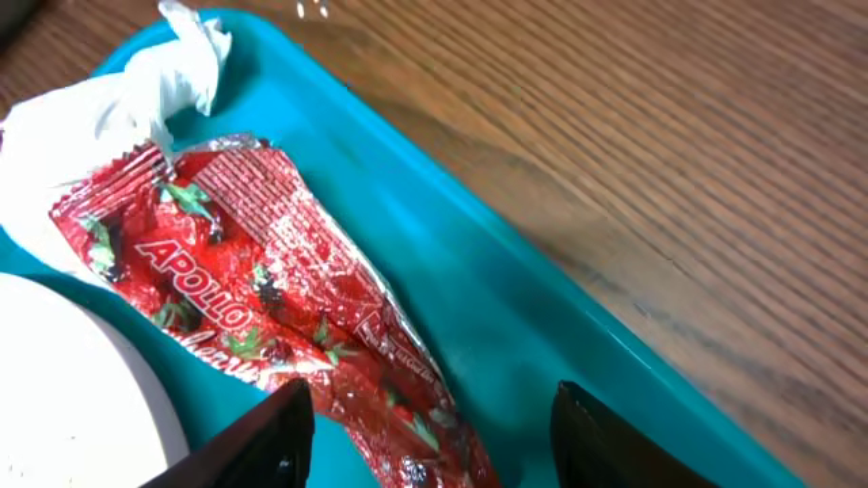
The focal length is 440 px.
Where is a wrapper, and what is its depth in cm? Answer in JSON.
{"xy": [206, 232], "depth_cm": 11.9}
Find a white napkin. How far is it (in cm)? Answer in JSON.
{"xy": [73, 128], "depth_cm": 13.8}
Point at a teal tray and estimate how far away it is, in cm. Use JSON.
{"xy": [517, 331], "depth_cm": 12.9}
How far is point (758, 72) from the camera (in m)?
0.134
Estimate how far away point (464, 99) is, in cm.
15.1
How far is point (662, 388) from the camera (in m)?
0.108
